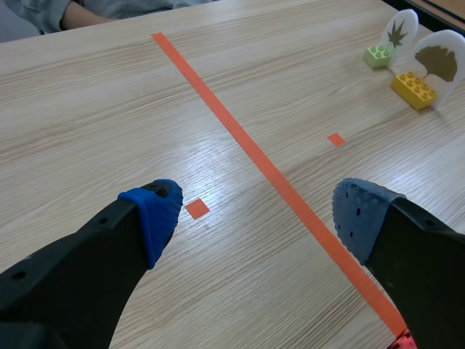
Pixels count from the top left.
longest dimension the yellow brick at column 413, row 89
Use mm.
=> 67
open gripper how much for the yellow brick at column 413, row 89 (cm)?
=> 4.3
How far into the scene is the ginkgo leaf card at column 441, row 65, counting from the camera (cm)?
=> 39.6
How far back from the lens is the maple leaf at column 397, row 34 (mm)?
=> 438
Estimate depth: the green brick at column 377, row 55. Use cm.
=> 45.4
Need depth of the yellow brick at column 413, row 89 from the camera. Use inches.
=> 16.7
